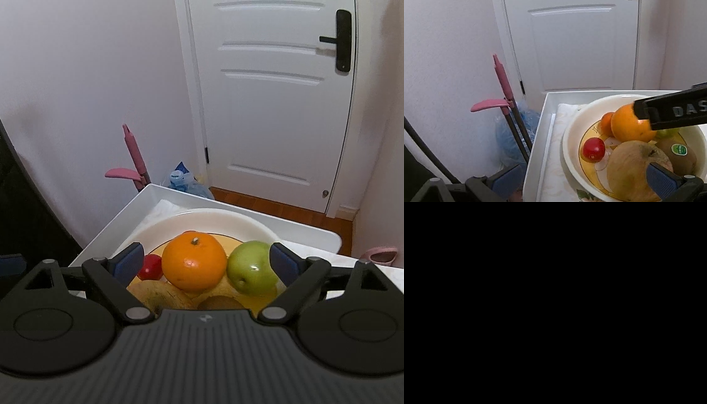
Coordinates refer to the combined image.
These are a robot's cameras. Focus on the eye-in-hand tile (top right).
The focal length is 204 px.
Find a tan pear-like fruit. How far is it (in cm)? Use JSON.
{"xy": [630, 170], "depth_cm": 18.7}
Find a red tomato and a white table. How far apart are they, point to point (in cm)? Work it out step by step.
Red tomato: pixel (593, 149), depth ≈ 25.7 cm
White table: pixel (543, 148), depth ≈ 27.1 cm
Difference across the image ≈ 6.8 cm
Depth difference = 27.1 − 25.7 = 1.4 cm
Distance = √(difference across the image² + depth difference²) = √(6.8² + 1.4²) = 6.9 cm
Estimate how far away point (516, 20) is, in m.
1.038
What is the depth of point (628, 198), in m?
0.192
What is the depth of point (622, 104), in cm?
33.1
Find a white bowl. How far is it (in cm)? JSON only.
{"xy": [570, 126], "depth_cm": 28.0}
